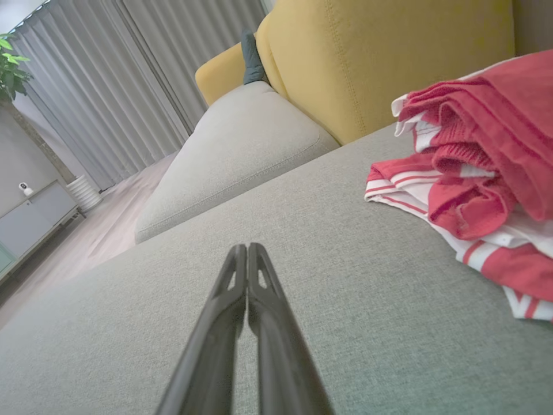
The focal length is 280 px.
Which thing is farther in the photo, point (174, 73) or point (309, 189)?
point (174, 73)

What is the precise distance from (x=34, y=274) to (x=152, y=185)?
123.3 centimetres

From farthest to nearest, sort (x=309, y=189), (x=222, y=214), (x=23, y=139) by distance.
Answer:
(x=23, y=139)
(x=222, y=214)
(x=309, y=189)

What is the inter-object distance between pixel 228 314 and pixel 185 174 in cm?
75.3

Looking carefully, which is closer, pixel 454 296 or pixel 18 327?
pixel 454 296

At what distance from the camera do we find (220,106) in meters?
1.913

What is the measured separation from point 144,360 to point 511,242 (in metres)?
0.271

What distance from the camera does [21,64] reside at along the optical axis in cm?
283.9

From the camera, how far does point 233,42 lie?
3351 mm

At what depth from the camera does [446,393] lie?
0.137 metres

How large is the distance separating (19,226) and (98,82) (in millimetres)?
2088

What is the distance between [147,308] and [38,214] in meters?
2.855

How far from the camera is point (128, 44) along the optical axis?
10.520 ft

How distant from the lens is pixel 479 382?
0.136 metres

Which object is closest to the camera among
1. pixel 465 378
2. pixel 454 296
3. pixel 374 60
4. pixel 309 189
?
pixel 465 378

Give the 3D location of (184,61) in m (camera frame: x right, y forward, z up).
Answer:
(-1.093, 3.371, 1.716)

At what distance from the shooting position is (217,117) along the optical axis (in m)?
1.478

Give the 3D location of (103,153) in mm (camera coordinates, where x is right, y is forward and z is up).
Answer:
(-2335, 3669, 738)

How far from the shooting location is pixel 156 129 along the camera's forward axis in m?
3.627

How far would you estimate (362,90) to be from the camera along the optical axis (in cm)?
53.8

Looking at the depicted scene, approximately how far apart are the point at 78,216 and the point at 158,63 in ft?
6.677

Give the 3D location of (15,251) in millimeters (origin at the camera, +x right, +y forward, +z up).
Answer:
(-2056, 1977, -334)

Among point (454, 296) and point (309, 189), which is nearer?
point (454, 296)
